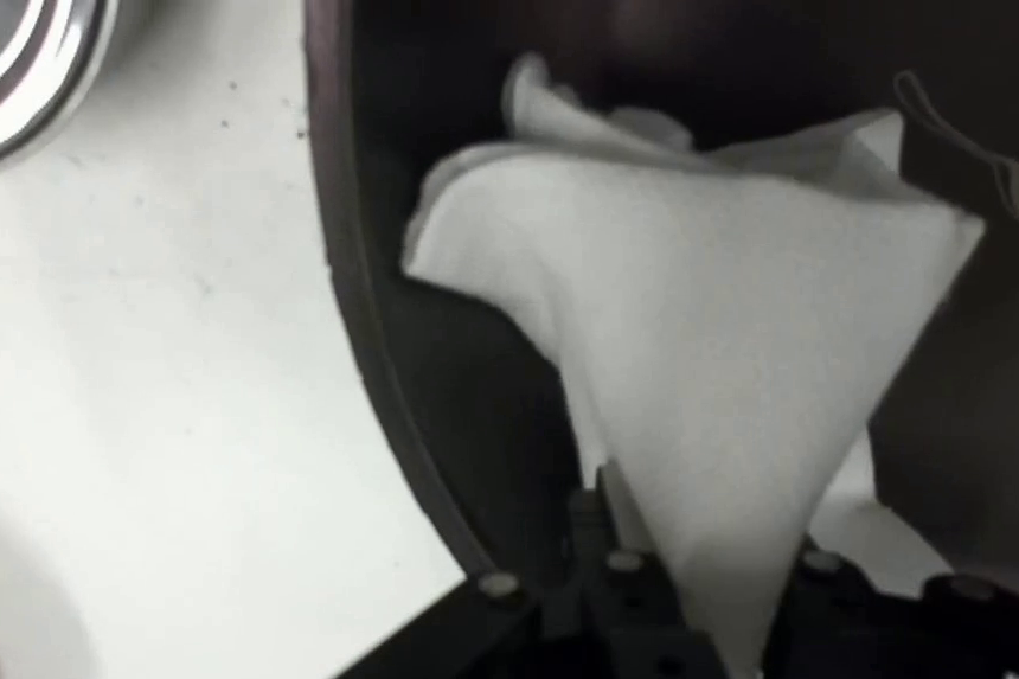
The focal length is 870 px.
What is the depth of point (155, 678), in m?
0.289
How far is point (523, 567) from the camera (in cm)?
17.7
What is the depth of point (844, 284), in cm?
13.8
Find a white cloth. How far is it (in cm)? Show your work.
Position in the image: (721, 320)
Edges: (414, 214), (864, 431)
Size in pixels = sqrt((864 - 414)**2 + (431 - 214)**2) = 500 px
Physical size ~ 8.5 cm
Distance = focal length * physical size / size in pixels = 870 * 8.5 / 500 = 14.8 cm
